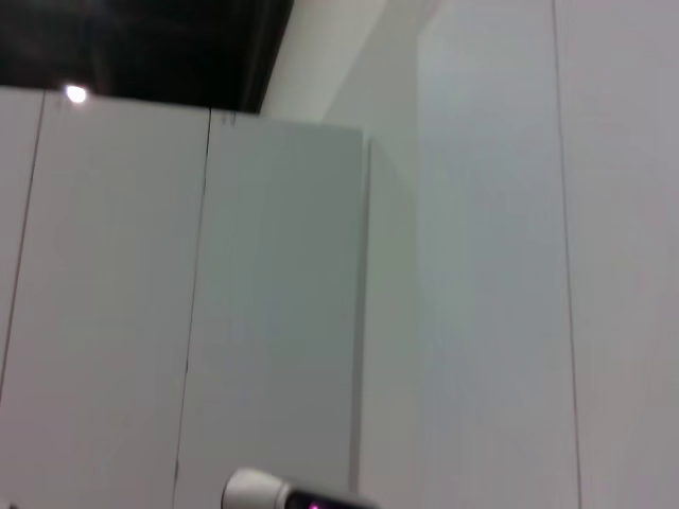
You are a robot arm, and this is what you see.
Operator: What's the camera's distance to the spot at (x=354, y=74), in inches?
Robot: 58.7 inches
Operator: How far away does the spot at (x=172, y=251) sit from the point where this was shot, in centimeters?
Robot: 133.3 centimeters
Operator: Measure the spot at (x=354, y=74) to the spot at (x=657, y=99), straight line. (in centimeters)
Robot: 102.9 centimeters
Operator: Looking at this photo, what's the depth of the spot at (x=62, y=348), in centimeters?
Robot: 127.0 centimeters
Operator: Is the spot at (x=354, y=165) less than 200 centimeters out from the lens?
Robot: yes
